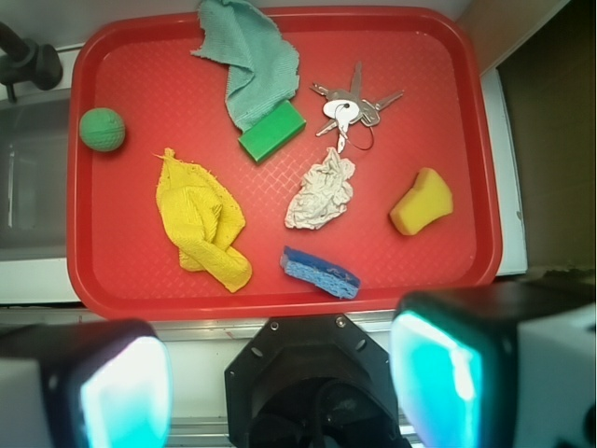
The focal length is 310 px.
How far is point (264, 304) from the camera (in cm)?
28.0
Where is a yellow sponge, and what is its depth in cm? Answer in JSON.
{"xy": [425, 203], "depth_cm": 28.1}
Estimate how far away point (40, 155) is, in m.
0.313
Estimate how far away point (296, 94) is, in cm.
31.3
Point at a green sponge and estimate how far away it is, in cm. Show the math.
Position in the image: (278, 126)
Edge pixels: (262, 118), (282, 144)
Size in the image = √((282 − 262)² + (144 − 118)²) = 33 px
True size ≈ 3.2 cm
Distance from the camera = focal length × true size / size in the image = 310 × 3.2 / 33 = 30.1 cm
